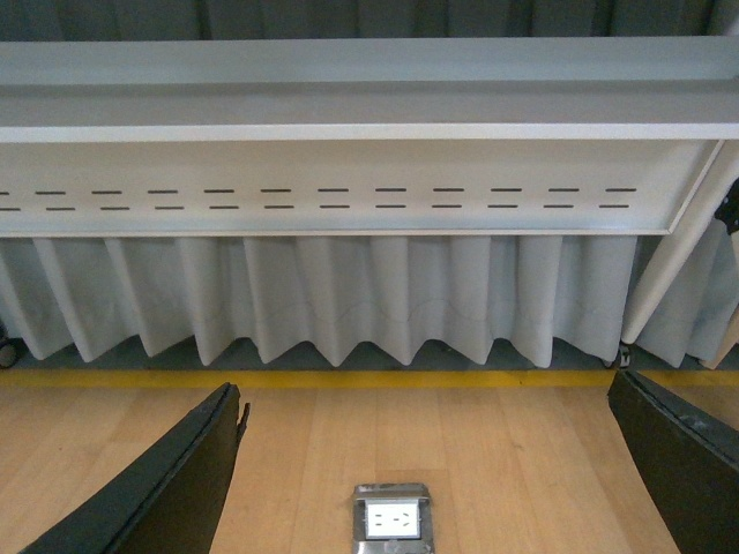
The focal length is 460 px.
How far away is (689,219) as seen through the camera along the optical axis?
0.713 meters

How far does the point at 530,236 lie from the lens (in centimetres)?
75.2

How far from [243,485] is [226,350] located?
0.350 metres

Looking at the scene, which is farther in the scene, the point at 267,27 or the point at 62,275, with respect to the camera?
the point at 62,275

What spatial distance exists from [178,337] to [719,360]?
3.474 feet

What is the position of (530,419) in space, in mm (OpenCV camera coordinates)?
(288, 246, 821)

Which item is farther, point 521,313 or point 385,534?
point 521,313

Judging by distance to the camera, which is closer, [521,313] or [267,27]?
[267,27]

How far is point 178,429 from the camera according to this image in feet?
0.267

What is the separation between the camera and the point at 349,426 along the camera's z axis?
814mm

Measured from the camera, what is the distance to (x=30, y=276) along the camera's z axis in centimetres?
87.3

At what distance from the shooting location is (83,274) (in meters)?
0.838

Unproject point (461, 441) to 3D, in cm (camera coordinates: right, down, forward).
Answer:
(15.6, 27.2, 78.4)

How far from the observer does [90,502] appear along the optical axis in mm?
66

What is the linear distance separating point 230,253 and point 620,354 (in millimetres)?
781

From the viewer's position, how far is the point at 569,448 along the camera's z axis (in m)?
0.766

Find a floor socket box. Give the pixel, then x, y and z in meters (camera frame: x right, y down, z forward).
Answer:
(393, 519), at (0.033, 0.333, 0.640)

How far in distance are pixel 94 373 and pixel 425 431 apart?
0.690m
